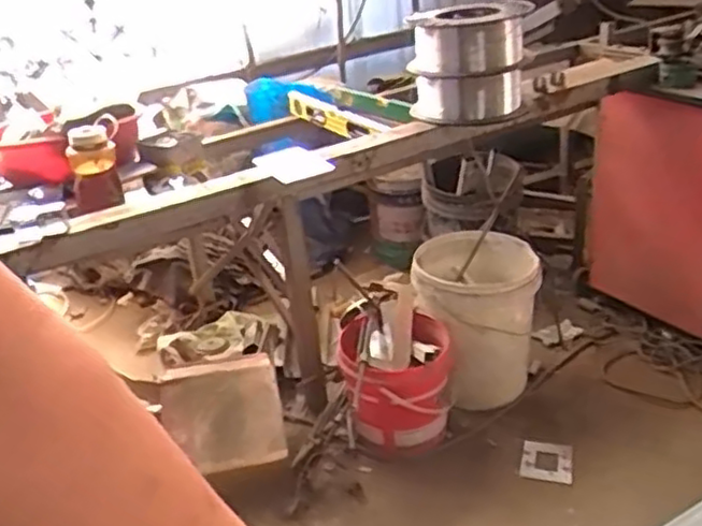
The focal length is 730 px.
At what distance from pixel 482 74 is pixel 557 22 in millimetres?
985

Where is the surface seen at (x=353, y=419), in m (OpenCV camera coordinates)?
(0.005, 0.361, 1.697)

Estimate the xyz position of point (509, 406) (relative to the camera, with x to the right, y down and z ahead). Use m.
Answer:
(0.383, 0.348, 1.779)

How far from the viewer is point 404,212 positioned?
7.441 feet

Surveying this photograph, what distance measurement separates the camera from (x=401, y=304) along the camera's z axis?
1747 mm

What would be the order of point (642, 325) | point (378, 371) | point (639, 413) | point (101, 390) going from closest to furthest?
point (101, 390) < point (378, 371) < point (639, 413) < point (642, 325)

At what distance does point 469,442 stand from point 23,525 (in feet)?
4.948

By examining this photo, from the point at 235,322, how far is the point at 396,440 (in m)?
0.594

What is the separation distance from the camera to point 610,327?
6.463 feet

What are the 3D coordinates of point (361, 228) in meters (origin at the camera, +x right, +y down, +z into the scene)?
(0.036, -0.118, 2.479)

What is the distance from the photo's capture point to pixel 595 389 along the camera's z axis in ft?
5.876

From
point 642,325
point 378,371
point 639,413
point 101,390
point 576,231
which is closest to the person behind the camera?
point 101,390

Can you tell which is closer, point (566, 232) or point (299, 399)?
point (299, 399)

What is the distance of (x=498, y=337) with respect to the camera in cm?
165.5

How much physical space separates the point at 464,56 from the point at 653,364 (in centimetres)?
93.4

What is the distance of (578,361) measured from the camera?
1855mm

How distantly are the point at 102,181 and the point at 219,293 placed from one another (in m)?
0.841

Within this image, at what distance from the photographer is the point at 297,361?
6.097 ft

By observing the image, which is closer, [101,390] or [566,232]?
[101,390]

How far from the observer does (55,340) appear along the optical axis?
270 mm

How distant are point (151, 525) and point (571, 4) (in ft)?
7.245

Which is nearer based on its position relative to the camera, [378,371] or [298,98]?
[378,371]

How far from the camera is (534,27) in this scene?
218.6 centimetres
